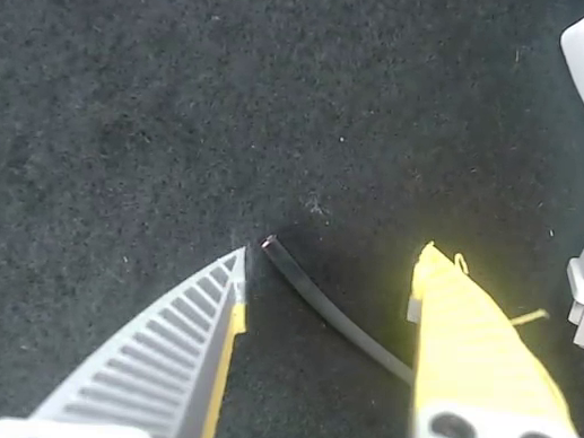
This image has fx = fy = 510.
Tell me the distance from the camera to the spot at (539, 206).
14.3 centimetres.

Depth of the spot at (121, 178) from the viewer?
13.0 centimetres.

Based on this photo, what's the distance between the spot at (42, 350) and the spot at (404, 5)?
12.8 centimetres.

